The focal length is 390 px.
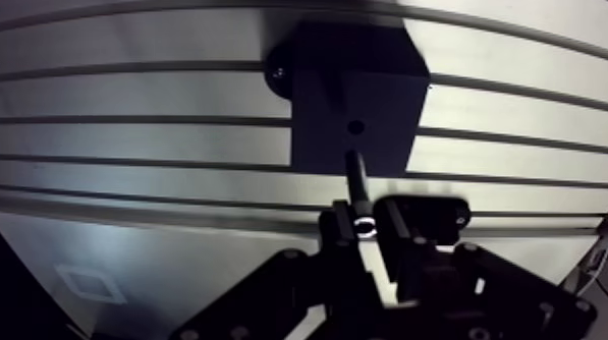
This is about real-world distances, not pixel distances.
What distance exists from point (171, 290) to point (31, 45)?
35.1 centimetres

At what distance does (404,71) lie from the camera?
0.202m

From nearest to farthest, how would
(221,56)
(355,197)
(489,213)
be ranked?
(355,197) < (221,56) < (489,213)

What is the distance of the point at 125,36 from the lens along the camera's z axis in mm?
253

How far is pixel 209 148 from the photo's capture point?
32.7 centimetres

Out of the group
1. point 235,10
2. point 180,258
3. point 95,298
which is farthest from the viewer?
point 95,298

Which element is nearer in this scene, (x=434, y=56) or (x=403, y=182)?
(x=434, y=56)

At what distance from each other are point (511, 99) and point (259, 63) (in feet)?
0.664

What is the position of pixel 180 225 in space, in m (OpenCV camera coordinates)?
(-0.127, 0.057, 0.388)

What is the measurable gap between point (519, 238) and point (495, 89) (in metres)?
0.202

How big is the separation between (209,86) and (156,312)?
15.66 inches

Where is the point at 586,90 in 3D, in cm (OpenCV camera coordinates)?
(24.4, -7.0, 26.8)

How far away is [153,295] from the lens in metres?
0.494

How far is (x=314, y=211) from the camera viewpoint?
0.380 m

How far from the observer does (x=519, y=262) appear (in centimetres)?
42.1

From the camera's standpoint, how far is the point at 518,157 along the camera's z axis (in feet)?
1.064

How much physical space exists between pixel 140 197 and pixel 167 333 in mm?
327

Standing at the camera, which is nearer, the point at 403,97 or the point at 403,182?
the point at 403,97

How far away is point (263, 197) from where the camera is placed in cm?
36.8

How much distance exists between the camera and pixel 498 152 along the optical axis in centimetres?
32.1

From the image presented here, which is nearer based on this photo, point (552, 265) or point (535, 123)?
point (535, 123)

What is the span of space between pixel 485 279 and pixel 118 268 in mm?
454

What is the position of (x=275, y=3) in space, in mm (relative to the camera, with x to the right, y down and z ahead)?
(-18, -110, 242)
